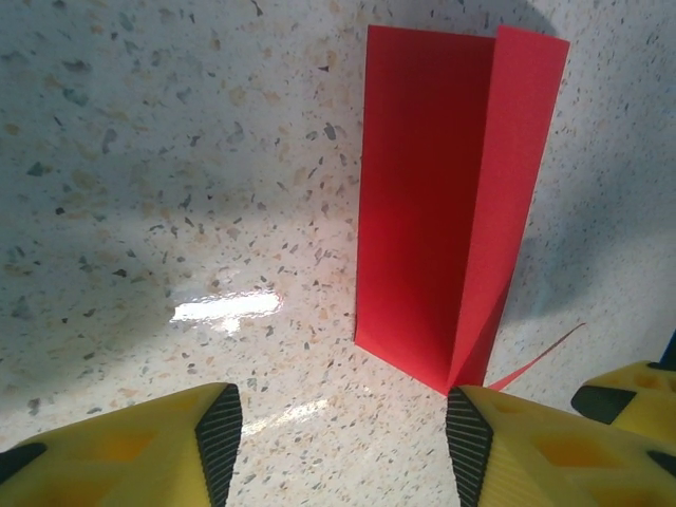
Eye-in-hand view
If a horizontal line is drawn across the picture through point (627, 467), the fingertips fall above it.
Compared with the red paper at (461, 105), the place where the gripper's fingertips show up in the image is lower.
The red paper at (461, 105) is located 8 cm from the end effector's fingertips.
